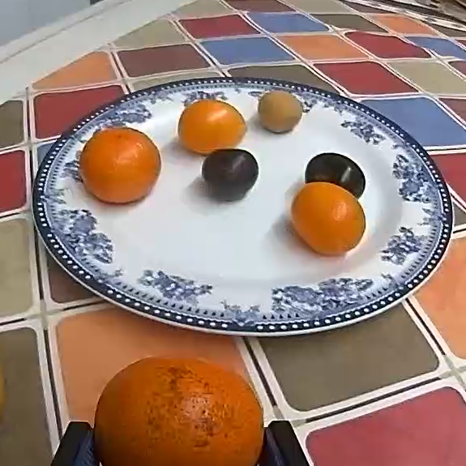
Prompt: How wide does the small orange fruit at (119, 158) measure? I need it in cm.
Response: 3.9cm

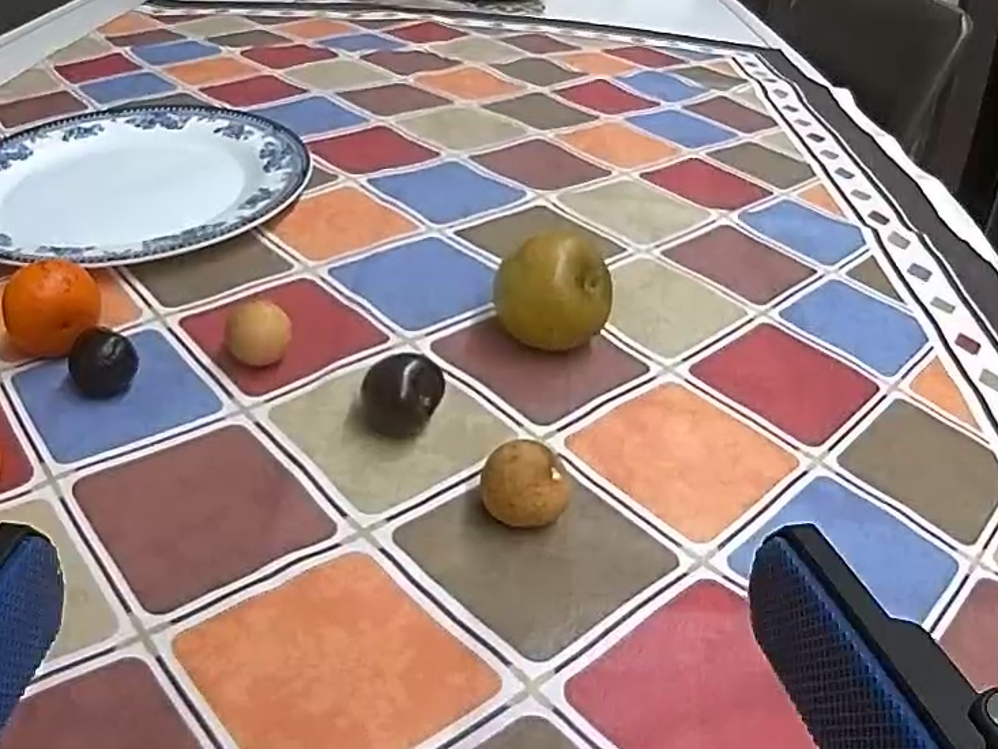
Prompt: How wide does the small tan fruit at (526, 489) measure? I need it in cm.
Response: 2.7cm

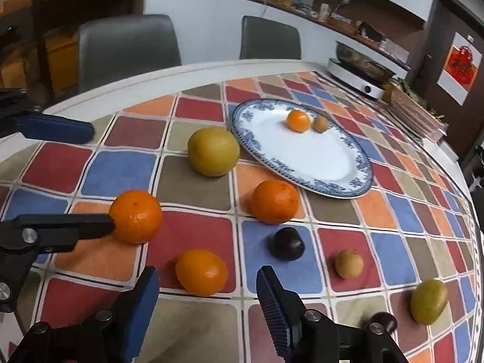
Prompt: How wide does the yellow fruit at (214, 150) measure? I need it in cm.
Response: 4.8cm

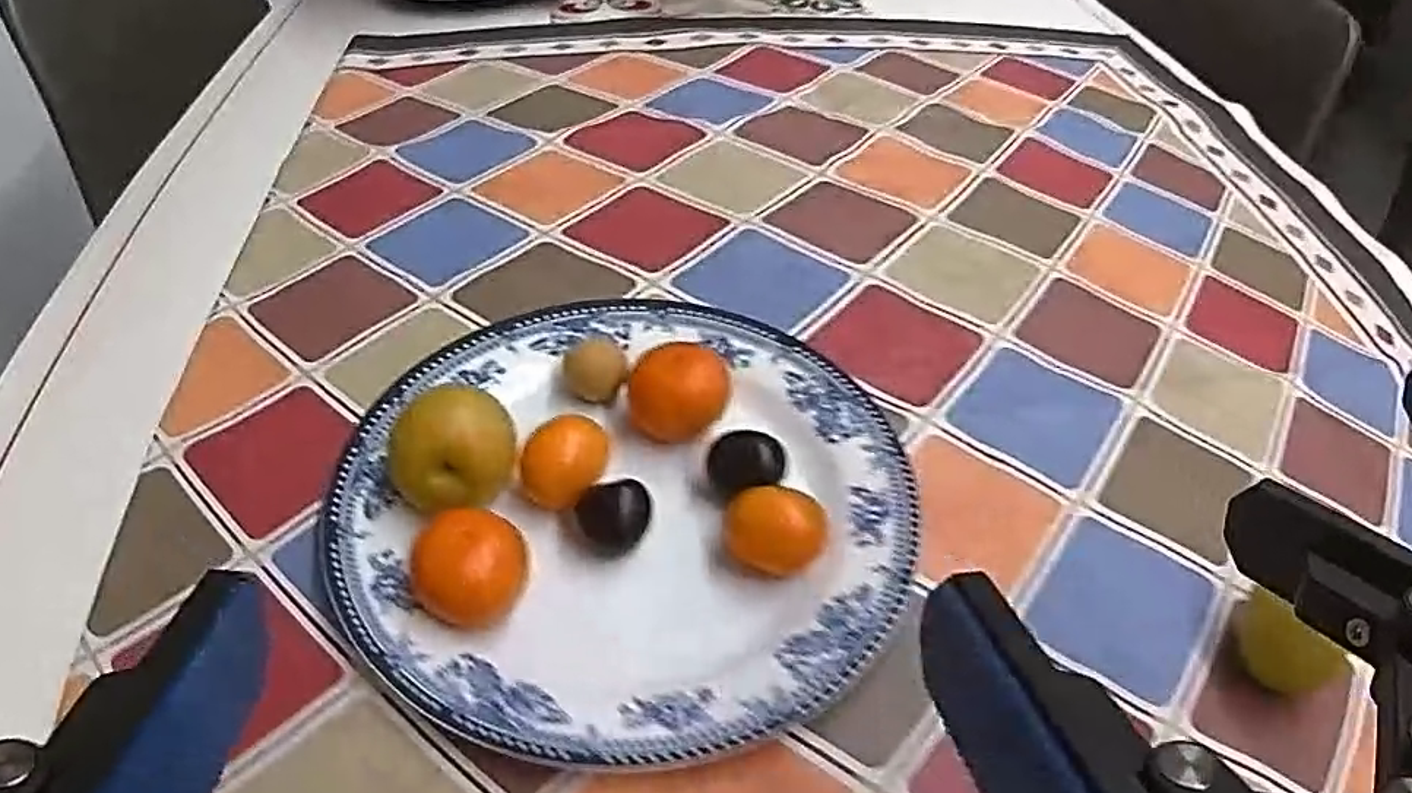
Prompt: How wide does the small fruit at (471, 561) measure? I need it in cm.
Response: 3.8cm

